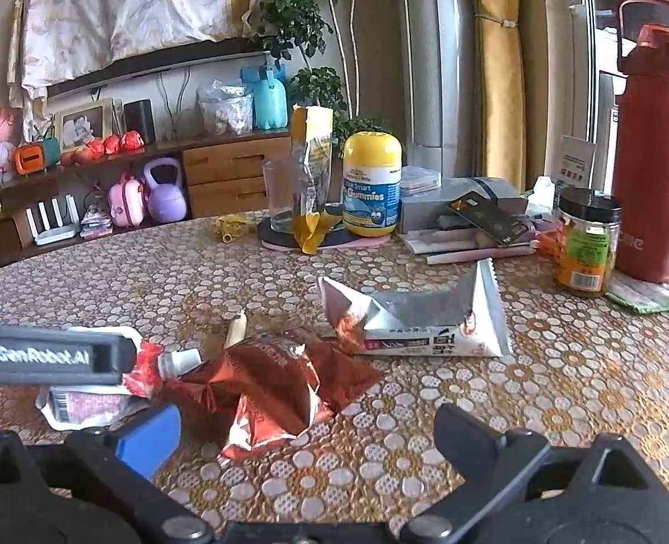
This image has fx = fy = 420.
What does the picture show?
A robot gripper reaches over a patterned tabletop with crumpled wrappers, a squeeze pouch, a yellow gummies bottle and other items, with a wooden cabinet and a plant behind.

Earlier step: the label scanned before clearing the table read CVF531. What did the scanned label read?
The scanned label read CVF531.

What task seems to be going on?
Clearing wrappers off a table

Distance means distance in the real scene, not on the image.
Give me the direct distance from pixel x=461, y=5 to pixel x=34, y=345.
160.9 cm

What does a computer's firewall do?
Filters network traffic

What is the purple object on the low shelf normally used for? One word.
Exercise

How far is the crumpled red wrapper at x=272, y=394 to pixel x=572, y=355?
20.2 cm

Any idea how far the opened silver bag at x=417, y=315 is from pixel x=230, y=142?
135.9 cm

